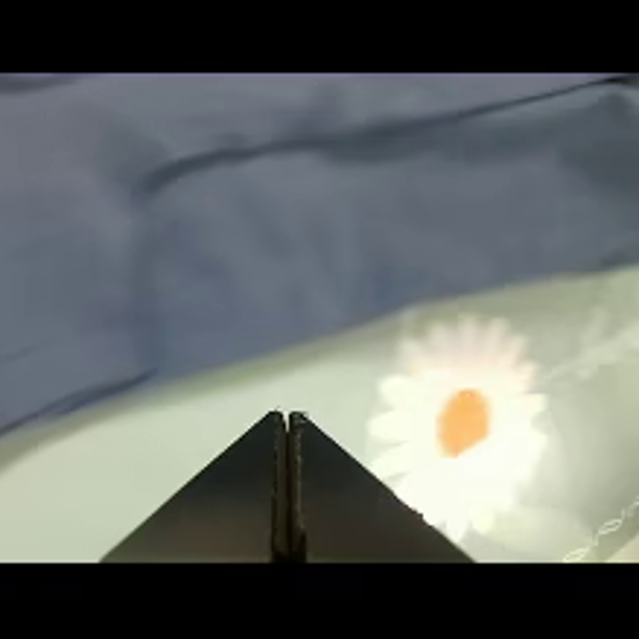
Q1. distance camera the point at (328, 258)
Give it in centimetres. Round it.
A1. About 33 cm.

Q2. what's the gap in depth from the point at (51, 488) to the point at (462, 372)
Give it in centimetres. Round it.
A2. About 11 cm.

Q3. Report the depth value at the point at (582, 401). Give it in centimetres. Round it.
A3. About 43 cm.

Q4. Which sits in front relative to the camera, the point at (439, 194) or the point at (51, 223)?
A4. The point at (51, 223).

Q5. How far is the point at (188, 229) from me, looking through this camera in centimetres? Round it.
A5. About 29 cm.

Q6. Quick check: how far is the point at (51, 223) from the point at (439, 194) in centimetres? Round it.
A6. About 20 cm.

Q7. Work out how far the point at (582, 401) is from the point at (462, 372). Give it in centimetres. Round it.
A7. About 10 cm.

Q8. Estimate how far the point at (51, 488) lies from the point at (188, 229) in the physical scene. Give it in centimetres. Round it.
A8. About 12 cm.

